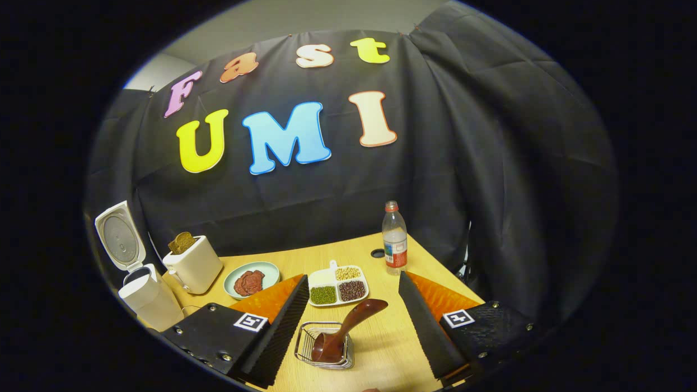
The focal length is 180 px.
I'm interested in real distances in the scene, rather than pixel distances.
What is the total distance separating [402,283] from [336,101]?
2.611 feet

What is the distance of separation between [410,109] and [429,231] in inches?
25.43

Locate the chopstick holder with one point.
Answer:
(348, 355)

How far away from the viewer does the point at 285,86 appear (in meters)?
0.645

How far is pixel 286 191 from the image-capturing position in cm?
72.7

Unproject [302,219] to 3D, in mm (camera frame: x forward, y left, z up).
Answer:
(757, 200, -117)

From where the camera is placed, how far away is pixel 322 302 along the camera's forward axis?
35.8 cm

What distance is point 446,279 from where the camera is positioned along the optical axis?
357 mm

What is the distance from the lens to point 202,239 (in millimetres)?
467

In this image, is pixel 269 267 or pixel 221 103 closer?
pixel 269 267

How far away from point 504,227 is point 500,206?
0.291 feet

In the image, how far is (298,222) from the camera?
29.82 inches

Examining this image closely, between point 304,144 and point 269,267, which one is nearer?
point 269,267

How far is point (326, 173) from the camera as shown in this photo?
0.732m

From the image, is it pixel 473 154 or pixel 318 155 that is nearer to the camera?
pixel 473 154

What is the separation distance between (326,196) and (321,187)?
0.049 m

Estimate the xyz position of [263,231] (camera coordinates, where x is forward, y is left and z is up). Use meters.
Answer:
(0.746, 0.389, -0.180)

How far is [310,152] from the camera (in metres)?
0.711
